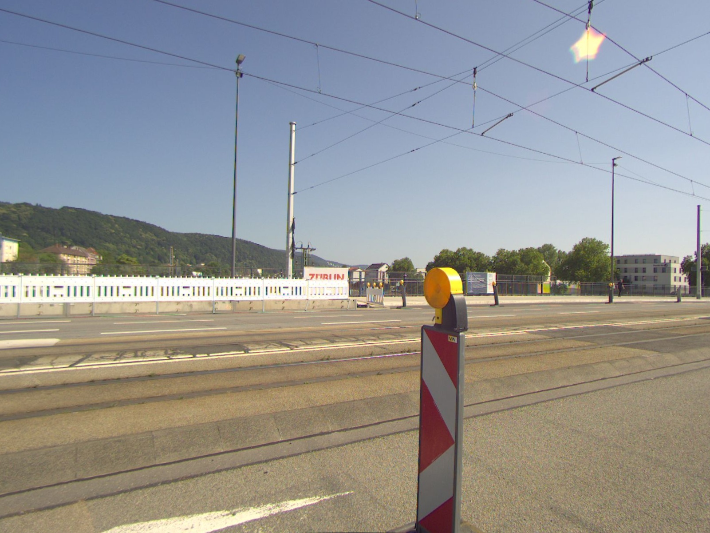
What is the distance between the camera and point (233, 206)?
22.7 m

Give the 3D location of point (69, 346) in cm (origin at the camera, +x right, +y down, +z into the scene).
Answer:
(-464, 125, 713)

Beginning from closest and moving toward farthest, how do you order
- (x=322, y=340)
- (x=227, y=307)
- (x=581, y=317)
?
(x=322, y=340)
(x=581, y=317)
(x=227, y=307)

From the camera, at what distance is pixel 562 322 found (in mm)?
11682

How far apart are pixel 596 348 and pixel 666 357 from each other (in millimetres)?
1187

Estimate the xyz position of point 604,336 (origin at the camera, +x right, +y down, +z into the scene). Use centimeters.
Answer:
(529, 142, 922)

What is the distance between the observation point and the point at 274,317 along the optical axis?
1460 cm

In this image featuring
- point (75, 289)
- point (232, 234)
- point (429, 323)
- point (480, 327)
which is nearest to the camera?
point (480, 327)

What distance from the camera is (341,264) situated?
3069 cm

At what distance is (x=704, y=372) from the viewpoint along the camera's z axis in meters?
6.66

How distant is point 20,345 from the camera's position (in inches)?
282

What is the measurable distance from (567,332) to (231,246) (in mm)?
17089

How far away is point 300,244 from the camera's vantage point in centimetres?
4966

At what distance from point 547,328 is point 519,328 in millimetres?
637

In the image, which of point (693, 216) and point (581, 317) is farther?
point (693, 216)

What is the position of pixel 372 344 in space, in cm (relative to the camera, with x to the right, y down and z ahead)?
(31, 132, 778)

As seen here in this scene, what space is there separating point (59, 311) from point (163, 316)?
4.20m

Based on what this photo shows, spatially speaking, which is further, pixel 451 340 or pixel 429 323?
pixel 429 323

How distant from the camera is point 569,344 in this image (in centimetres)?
804

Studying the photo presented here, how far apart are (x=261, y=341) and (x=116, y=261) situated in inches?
774

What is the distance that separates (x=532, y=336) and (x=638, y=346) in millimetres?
1882

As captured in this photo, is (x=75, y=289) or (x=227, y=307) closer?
(x=75, y=289)

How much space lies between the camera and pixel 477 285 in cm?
3731
